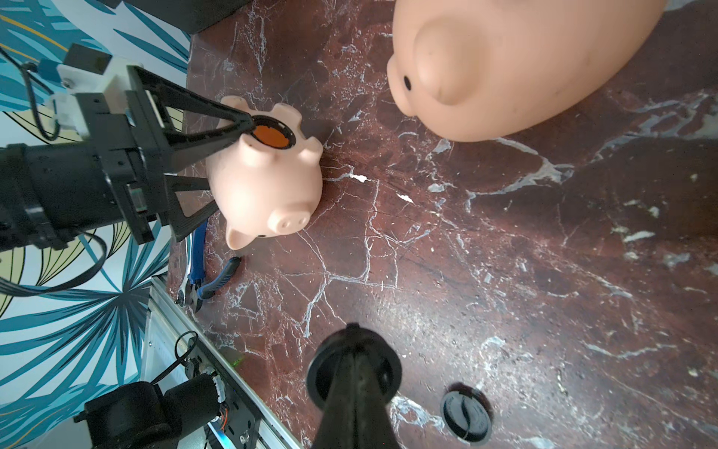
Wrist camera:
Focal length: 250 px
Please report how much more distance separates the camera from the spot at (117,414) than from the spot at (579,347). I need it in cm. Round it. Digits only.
13
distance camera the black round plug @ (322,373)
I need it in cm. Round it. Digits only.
9
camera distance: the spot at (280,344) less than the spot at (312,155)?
No
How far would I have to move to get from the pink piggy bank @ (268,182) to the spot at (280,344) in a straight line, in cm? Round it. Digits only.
21
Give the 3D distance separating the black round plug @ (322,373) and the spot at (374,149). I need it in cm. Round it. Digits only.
19
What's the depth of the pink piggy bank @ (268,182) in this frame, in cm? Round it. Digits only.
21
